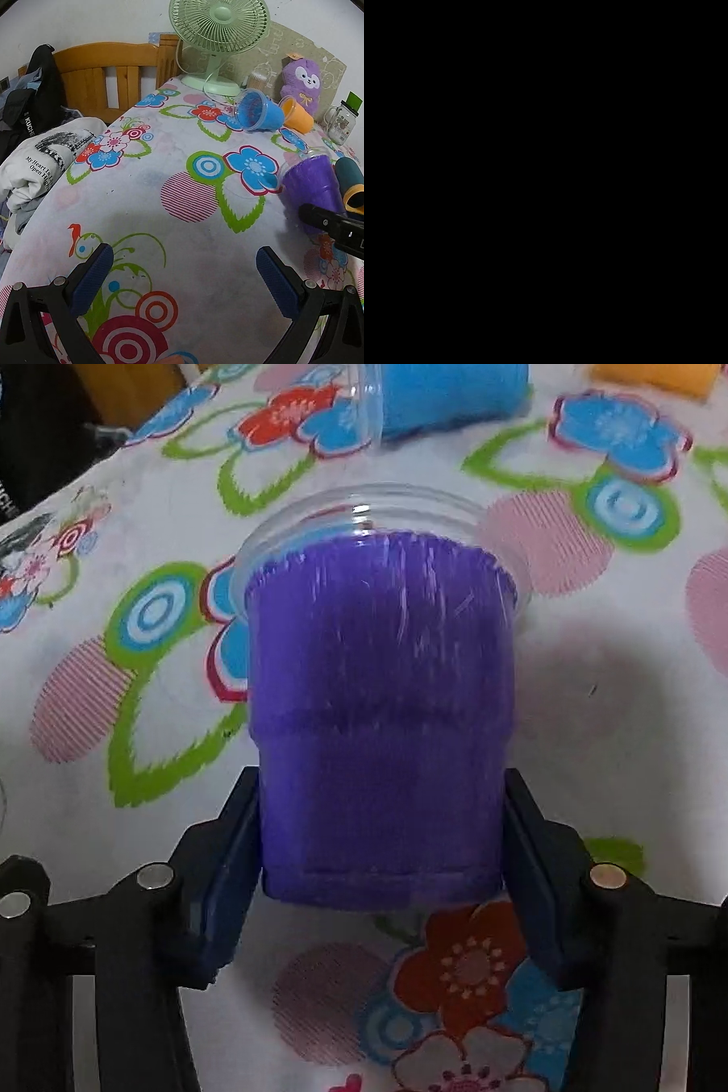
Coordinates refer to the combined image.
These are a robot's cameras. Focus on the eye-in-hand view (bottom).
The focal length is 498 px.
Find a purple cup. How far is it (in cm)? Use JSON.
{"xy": [380, 716], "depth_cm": 8.9}
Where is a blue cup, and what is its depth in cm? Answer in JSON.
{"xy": [441, 365], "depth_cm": 18.9}
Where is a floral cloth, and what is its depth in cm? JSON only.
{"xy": [618, 684], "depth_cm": 14.2}
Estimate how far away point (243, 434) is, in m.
0.268
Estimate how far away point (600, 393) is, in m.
0.231
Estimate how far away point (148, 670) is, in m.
0.182
